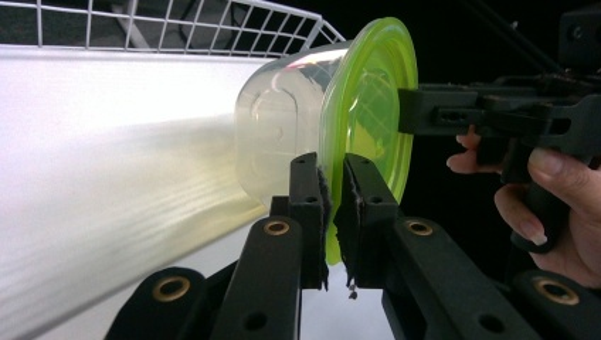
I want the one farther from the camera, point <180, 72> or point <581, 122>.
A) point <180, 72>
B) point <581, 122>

A) point <180, 72>

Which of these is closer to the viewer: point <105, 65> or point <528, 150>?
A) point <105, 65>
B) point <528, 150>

B) point <528, 150>

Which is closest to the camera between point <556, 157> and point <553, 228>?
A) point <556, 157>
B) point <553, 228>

A) point <556, 157>

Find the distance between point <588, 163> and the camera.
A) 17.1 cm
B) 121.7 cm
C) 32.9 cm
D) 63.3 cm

A) 17.1 cm

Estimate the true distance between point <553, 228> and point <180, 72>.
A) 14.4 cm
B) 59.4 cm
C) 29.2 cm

C) 29.2 cm

